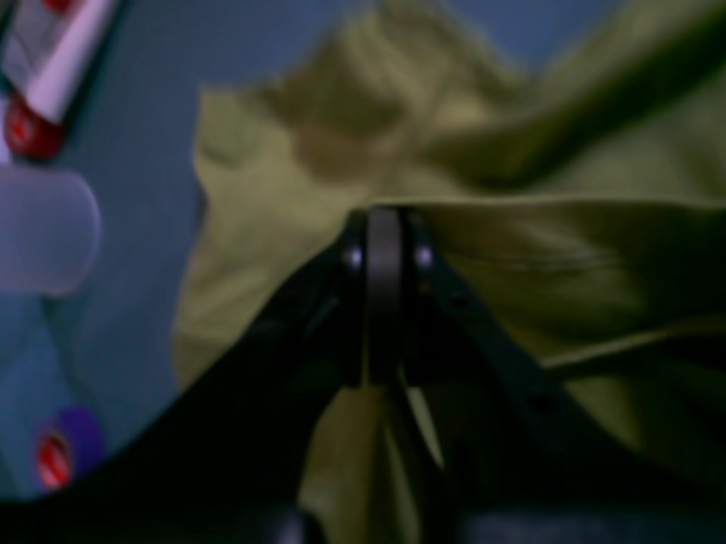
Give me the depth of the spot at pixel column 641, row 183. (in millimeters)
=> 134 mm
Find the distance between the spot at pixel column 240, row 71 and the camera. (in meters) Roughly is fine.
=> 0.22 m
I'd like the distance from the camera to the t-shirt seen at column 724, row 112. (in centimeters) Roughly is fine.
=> 12 cm
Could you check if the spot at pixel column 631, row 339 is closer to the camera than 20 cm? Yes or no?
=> Yes
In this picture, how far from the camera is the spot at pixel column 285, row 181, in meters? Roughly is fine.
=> 0.20 m
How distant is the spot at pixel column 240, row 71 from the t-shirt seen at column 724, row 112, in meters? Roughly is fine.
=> 0.21 m
